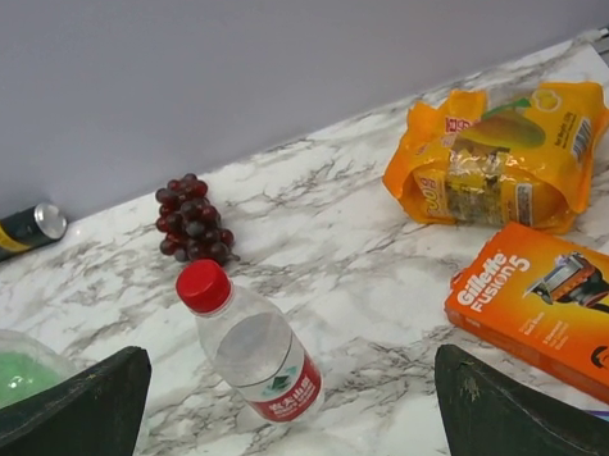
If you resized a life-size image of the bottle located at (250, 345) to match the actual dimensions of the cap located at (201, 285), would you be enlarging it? no
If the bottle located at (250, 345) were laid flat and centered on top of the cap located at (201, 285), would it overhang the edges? yes
